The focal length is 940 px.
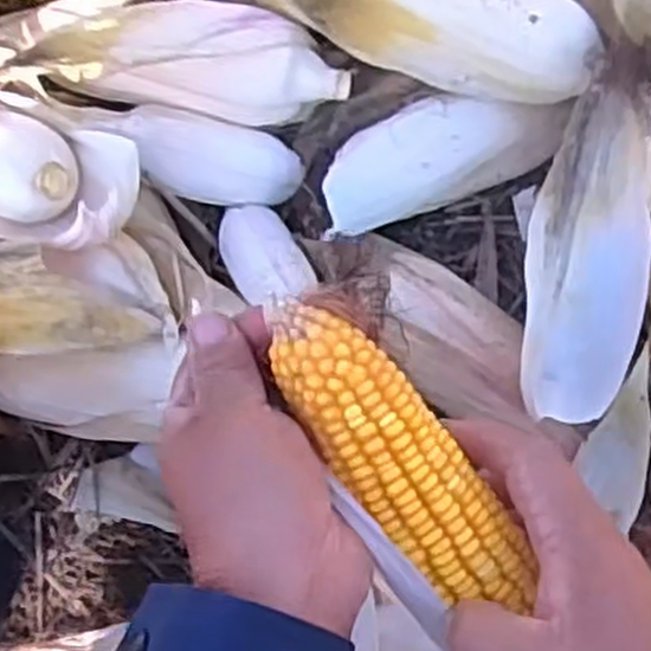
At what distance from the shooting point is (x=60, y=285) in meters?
0.521

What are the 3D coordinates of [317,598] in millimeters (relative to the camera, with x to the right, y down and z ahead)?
(-3, 88, 296)

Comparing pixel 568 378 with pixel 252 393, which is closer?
pixel 252 393

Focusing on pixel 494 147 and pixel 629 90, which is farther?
pixel 494 147

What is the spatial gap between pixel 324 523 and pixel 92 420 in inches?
11.38

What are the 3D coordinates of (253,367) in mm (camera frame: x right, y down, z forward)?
(-25, 16, 343)

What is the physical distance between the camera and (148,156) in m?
0.579

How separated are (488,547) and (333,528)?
0.198ft

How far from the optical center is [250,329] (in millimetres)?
347

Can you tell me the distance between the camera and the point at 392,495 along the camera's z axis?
322mm

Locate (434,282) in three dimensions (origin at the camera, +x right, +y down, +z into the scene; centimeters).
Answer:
(6.4, -2.3, 55.5)

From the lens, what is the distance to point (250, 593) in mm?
288

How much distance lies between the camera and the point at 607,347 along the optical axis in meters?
0.546

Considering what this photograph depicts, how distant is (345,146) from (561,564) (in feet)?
1.111

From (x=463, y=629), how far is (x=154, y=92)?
1.318 feet

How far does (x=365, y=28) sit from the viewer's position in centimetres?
55.4

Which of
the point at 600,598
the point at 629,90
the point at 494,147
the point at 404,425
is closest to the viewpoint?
the point at 600,598

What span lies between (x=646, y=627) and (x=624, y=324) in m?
0.284

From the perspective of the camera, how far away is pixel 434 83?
22.31 inches

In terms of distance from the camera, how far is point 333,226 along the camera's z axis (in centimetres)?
55.9

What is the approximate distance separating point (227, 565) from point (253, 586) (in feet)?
0.041

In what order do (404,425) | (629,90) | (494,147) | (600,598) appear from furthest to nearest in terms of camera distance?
(494,147), (629,90), (404,425), (600,598)
